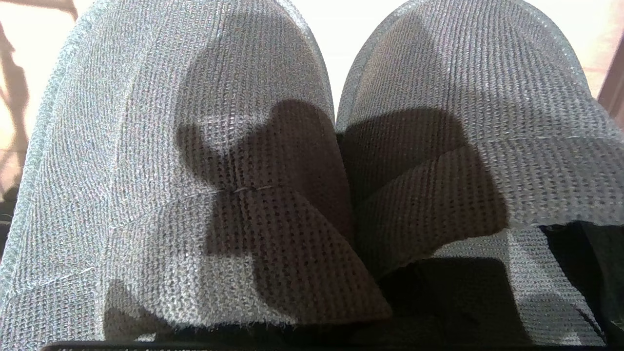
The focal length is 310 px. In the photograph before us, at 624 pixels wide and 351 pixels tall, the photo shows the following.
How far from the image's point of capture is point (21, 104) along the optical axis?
0.427 m

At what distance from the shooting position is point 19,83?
0.418 m

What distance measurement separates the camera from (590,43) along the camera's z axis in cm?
41.3

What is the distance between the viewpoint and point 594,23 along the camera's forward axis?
15.89 inches

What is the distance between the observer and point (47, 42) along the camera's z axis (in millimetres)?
402

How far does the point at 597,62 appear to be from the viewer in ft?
1.380

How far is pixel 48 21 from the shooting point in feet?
1.294

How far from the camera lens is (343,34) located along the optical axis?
40.4 cm

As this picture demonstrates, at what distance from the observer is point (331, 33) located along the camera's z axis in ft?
1.319
